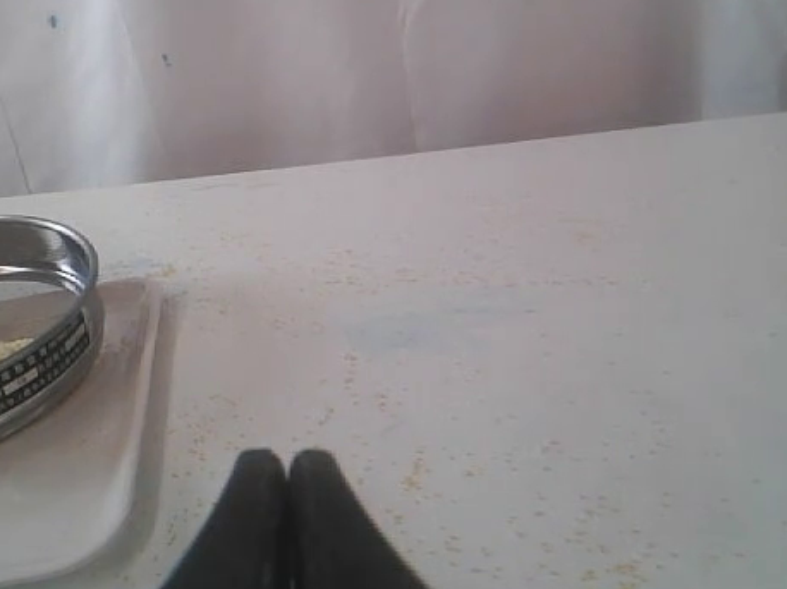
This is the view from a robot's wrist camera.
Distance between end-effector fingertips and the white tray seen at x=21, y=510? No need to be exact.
32 cm

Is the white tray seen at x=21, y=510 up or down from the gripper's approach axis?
down

